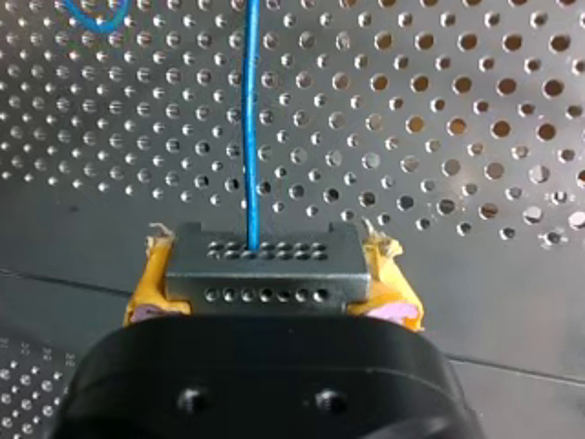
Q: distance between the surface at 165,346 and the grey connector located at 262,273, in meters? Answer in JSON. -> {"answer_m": 0.034}
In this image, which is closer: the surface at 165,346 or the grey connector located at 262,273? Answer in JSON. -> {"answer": "surface at 165,346"}
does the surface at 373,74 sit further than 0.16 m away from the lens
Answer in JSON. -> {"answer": true}
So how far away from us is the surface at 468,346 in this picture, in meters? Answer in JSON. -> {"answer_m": 0.291}
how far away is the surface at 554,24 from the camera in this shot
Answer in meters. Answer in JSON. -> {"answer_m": 0.259}
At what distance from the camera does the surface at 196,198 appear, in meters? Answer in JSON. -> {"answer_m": 0.330}
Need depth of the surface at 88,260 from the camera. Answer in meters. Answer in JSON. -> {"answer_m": 0.363}
